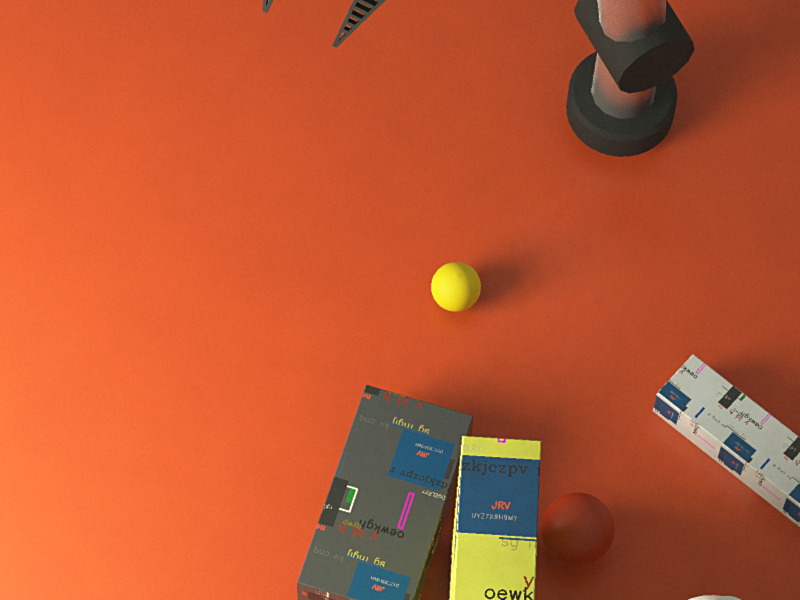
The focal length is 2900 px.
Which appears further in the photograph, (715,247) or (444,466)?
(715,247)

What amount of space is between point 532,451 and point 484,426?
0.242 metres

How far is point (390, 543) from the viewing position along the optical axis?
7.180 ft

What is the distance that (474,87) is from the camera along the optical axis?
243.1cm

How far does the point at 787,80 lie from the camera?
96.03 inches

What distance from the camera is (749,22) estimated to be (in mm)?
2463

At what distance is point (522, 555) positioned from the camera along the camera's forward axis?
2.022m

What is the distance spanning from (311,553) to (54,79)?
1.641ft

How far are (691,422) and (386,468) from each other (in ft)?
0.807

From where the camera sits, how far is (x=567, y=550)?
2208 millimetres

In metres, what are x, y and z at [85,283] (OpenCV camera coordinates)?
(-0.255, -0.013, 2.345)

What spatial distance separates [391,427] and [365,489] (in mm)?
55

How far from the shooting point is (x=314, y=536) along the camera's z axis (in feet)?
7.184

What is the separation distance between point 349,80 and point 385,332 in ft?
0.772

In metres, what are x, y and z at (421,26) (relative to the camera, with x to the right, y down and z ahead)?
(0.018, -0.232, 2.456)

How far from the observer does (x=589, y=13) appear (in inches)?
90.20

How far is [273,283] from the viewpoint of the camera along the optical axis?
234.8 cm

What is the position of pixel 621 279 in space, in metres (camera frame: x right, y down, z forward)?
(0.180, -0.017, 2.355)

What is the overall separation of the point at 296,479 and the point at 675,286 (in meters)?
0.350
